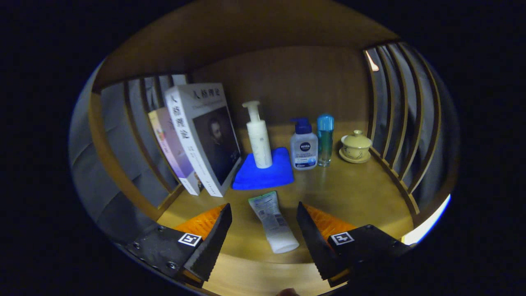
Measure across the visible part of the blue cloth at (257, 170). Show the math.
Physical span ≈ 13.2 cm
Edges: (236, 175), (290, 164)
Span in the image = sqrt((290 - 236)^2 + (175 - 164)^2) = 55 px
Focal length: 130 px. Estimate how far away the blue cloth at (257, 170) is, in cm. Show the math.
Distance = focal length * physical span / span in the image = 130 * 13.2 / 55 = 31.2 cm
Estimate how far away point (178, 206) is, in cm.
25.3
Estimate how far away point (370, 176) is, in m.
0.245
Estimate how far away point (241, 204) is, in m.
0.252
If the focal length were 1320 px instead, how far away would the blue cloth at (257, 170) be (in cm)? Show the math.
Distance = focal length * physical span / span in the image = 1320 * 13.2 / 55 = 316.8 cm
